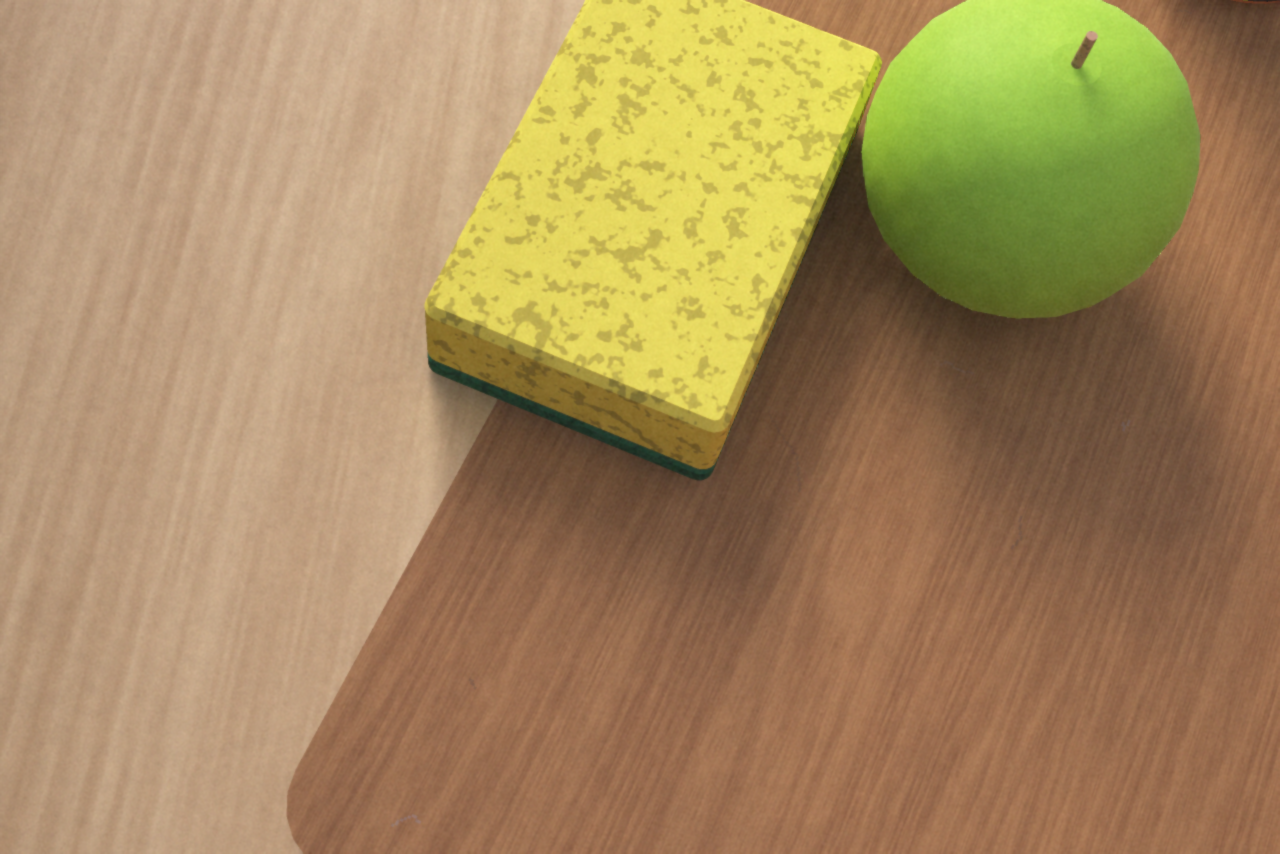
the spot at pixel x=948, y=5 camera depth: 46.0 cm
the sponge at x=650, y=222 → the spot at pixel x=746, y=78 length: 4.8 cm
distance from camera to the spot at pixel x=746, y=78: 40.6 cm
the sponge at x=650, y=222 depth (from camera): 38.7 cm
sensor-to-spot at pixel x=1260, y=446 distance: 41.3 cm
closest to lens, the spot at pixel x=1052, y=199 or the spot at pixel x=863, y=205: the spot at pixel x=1052, y=199
